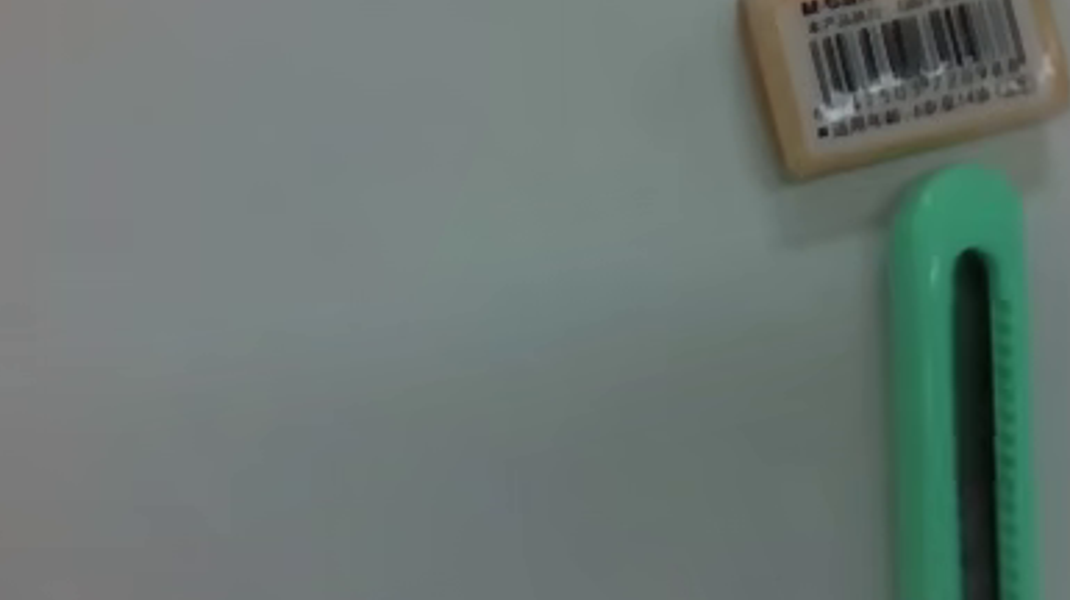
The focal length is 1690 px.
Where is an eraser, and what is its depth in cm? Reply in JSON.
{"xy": [918, 48], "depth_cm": 19.2}
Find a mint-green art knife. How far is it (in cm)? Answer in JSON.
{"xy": [968, 529], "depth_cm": 19.8}
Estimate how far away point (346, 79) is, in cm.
20.7
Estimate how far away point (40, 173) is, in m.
0.209
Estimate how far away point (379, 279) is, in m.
0.205
